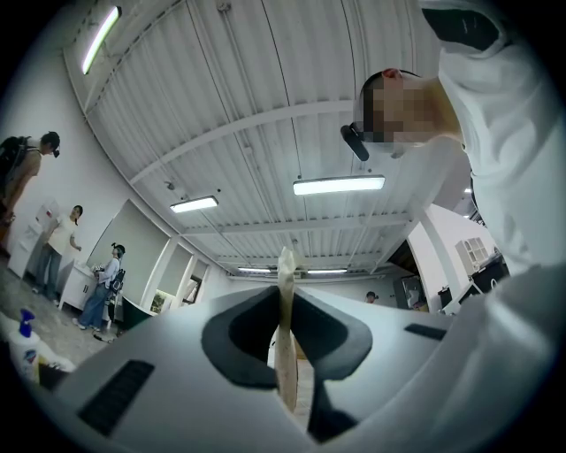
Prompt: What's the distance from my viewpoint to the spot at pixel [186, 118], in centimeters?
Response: Approx. 119.4 cm

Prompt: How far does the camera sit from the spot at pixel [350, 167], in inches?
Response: Approx. 64.1 in

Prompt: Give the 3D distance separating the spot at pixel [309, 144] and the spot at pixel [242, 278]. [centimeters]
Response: Approx. 502.5 cm

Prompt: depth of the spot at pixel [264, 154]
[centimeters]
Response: Approx. 161.2 cm

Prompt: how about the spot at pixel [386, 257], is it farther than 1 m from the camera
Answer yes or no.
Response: Yes

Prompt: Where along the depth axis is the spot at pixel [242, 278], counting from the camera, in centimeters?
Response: Approx. 494.0 cm

